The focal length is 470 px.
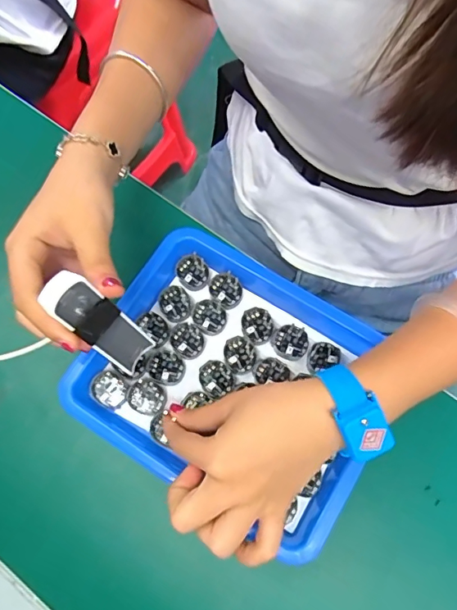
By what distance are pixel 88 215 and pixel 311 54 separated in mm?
156

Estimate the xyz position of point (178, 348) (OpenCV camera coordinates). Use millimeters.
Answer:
(-39, 35, 375)

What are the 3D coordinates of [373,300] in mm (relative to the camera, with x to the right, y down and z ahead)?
(147, -5, 478)

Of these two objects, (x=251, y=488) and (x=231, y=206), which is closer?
(x=251, y=488)

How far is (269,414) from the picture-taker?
0.940ft

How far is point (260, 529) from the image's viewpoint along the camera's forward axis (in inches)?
11.69

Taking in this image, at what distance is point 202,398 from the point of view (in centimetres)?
36.1

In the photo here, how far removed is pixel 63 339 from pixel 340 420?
0.167 m

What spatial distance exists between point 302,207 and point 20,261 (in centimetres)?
23.8

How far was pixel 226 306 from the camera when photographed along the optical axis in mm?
387

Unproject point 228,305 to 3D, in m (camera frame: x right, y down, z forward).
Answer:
(0.000, 0.000, 0.387)

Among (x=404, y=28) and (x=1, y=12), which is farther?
(x=1, y=12)

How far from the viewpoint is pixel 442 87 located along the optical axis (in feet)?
0.639

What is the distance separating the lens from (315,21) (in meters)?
0.233

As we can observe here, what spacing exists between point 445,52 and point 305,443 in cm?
21.2

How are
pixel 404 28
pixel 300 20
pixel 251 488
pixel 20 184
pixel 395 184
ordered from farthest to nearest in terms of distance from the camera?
pixel 20 184 → pixel 395 184 → pixel 251 488 → pixel 300 20 → pixel 404 28

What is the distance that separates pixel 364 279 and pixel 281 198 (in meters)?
0.109

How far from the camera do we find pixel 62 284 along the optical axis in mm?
265

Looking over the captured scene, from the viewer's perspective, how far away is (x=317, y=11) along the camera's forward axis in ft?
0.752

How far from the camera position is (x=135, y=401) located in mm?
361

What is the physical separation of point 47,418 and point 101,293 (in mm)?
155

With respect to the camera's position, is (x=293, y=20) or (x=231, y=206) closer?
(x=293, y=20)

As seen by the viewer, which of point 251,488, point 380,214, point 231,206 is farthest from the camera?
point 231,206
